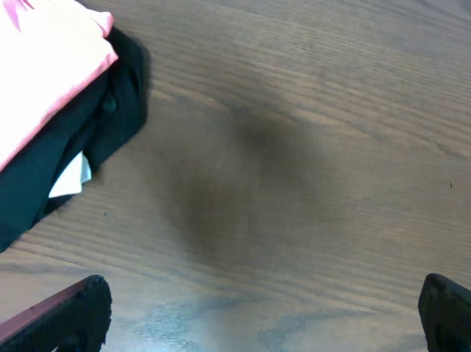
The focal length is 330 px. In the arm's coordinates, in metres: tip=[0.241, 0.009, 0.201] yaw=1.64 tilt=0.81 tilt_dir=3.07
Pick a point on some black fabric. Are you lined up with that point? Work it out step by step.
Black fabric: at (99, 119)
Spot straight below the gripper: (222, 292)
Error right in the image ≈ -0.116 m
Error up in the image ≈ 0.141 m
Image right, in the arm's axes = (cos(yaw), sin(yaw)) = (cos(1.64), sin(1.64)) = (-0.069, 0.998)
Image up, in the arm's axes = (-sin(yaw), cos(yaw)) = (-0.998, -0.069)
Move = error right * image right + error up * image up = -0.116 * (-0.069, 0.998) + 0.141 * (-0.998, -0.069) = (-0.133, -0.125) m
Target = tip + move = (0.241, 0.009) + (-0.133, -0.125) = (0.108, -0.116) m
Distance to move = sqrt((-0.133)^2 + (-0.125)^2) = 0.183 m
Lined up (within 0.02 m)? 0.183 >= 0.02, so no
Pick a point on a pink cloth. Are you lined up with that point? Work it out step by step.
Pink cloth: at (23, 51)
Spot straight below the gripper: (222, 292)
Error right in the image ≈ -0.144 m
Error up in the image ≈ 0.148 m
Image right, in the arm's axes = (cos(yaw), sin(yaw)) = (cos(1.64), sin(1.64)) = (-0.069, 0.998)
Image up, in the arm's axes = (-sin(yaw), cos(yaw)) = (-0.998, -0.069)
Move = error right * image right + error up * image up = -0.144 * (-0.069, 0.998) + 0.148 * (-0.998, -0.069) = (-0.138, -0.154) m
Target = tip + move = (0.241, 0.009) + (-0.138, -0.154) = (0.103, -0.145) m
Distance to move = sqrt((-0.138)^2 + (-0.154)^2) = 0.207 m
Lined up (within 0.02 m)? 0.207 >= 0.02, so no
